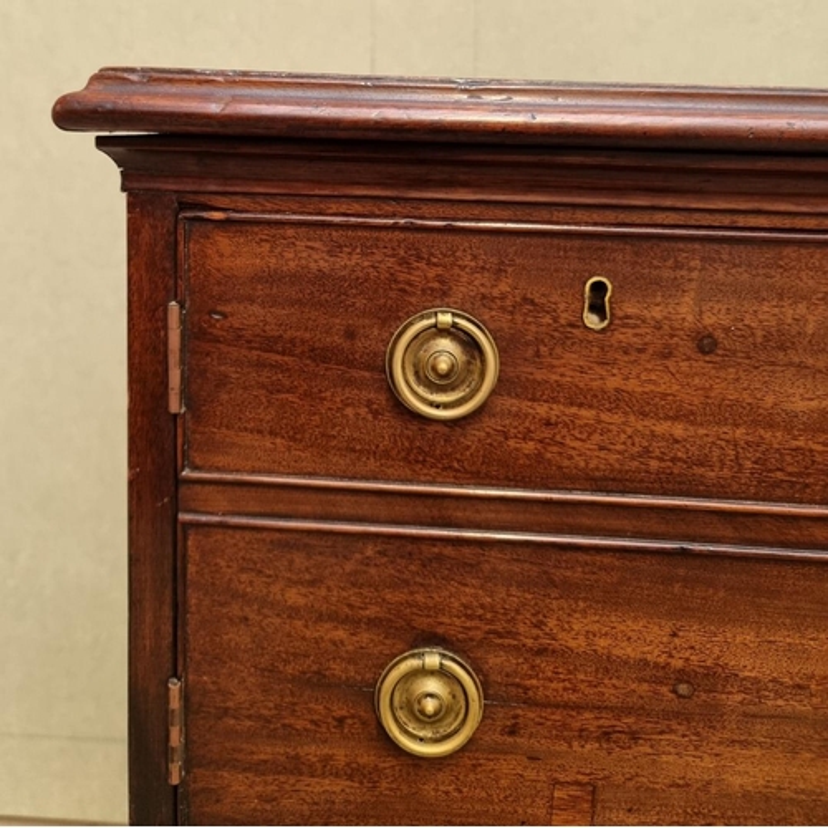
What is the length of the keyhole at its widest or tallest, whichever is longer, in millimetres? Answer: 24 millimeters or so.
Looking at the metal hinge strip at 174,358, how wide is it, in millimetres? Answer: 5 millimeters, roughly.
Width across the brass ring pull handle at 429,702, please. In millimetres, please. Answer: Roughly 50 millimeters.
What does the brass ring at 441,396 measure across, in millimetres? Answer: Probably around 50 millimeters.
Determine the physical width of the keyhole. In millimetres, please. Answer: It's about 11 millimeters across.
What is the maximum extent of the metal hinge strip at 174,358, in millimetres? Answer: Around 50 millimeters, longest side.
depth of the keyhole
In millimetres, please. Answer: Maybe 692 millimeters.
